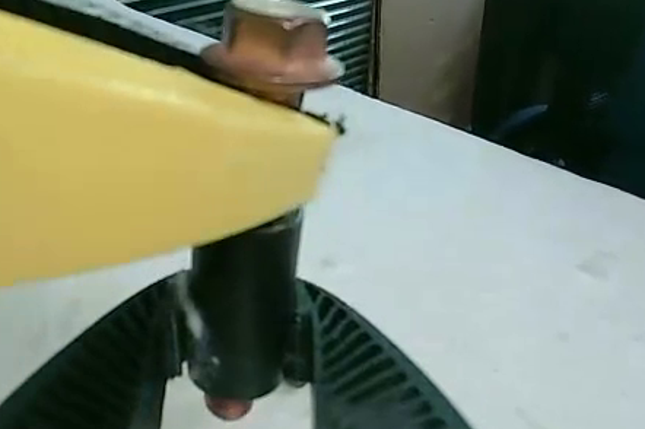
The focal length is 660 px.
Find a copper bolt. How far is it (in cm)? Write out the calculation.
Position in the image: (270, 53)
Opposite edges: (260, 95), (295, 2)
Size in pixels = √((295 - 260)² + (95 - 2)²) = 99 px
Real size ≈ 1.6 cm
Depth = focal length · real size / size in pixels = 660 · 1.6 / 99 = 10.7 cm
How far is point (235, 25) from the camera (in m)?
0.100
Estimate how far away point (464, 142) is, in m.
0.468
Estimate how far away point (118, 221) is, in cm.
7.6
